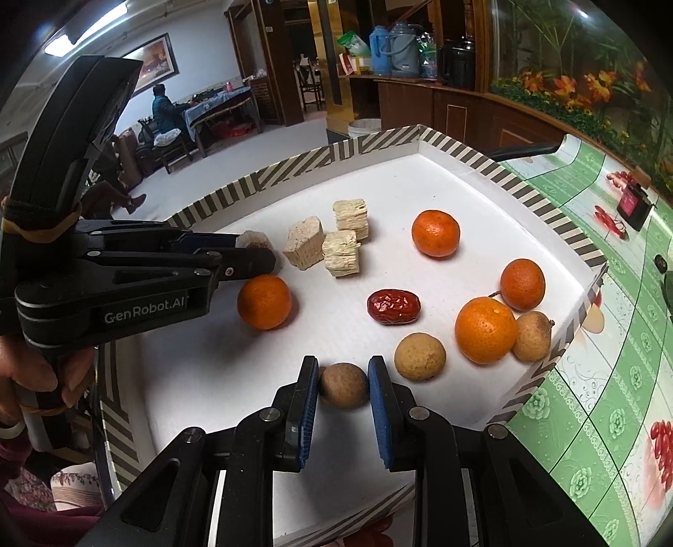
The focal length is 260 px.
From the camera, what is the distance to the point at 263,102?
275.7cm

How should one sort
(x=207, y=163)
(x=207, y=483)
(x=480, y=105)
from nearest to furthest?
(x=207, y=483)
(x=480, y=105)
(x=207, y=163)

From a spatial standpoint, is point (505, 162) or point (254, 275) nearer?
point (254, 275)

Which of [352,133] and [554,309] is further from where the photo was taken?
[352,133]

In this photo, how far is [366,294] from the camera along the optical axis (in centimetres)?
15.3

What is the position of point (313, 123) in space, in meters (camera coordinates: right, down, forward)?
(-0.326, -2.293, 2.817)

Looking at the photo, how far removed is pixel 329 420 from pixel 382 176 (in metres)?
0.207

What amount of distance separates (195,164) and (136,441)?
351.1cm

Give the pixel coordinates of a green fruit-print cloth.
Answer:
(610, 379)

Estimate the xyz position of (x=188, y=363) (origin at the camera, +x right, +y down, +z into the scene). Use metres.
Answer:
(-0.092, 0.040, 0.137)

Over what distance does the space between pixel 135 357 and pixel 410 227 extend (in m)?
0.220

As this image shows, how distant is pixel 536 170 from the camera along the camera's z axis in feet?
0.830

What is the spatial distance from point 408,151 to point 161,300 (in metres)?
0.262

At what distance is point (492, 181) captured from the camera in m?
0.182

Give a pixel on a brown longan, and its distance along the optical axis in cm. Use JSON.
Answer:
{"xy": [343, 385], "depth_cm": 10.6}

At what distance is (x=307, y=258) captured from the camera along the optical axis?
6.39 inches

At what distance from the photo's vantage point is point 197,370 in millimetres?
134

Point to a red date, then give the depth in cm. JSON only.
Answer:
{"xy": [393, 307], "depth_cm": 13.1}

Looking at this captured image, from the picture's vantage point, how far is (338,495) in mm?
93

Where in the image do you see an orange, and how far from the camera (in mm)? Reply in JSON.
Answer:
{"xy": [264, 301], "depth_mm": 130}

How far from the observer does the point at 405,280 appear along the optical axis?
15.6 cm
